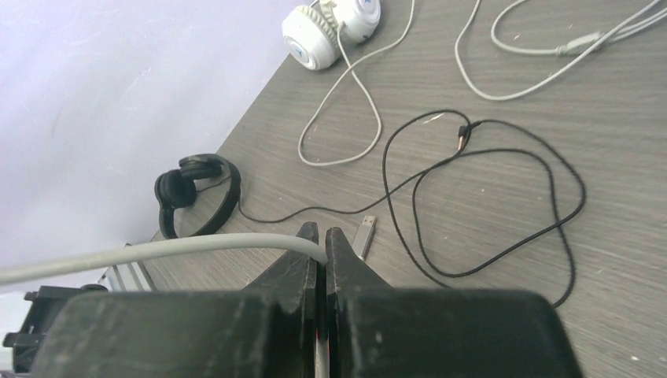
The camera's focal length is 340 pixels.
Q: what depth is pixel column 174, row 17 at
I need it in centimetres.
A: 63.5
Q: What's the range from the camera to pixel column 552, row 63? I need it in centimetres.
A: 32.2
Q: Work out how far pixel column 412, row 94 is from pixel column 482, row 201. I need it in centimetres.
A: 18.3
Q: How big is the depth gap between pixel column 414, row 21 and pixel column 435, row 253? I need it in centimetres.
A: 20.7
Q: Estimate the depth separation of pixel column 207, row 205 relative to pixel column 482, row 201. I need it in centimetres.
A: 28.6
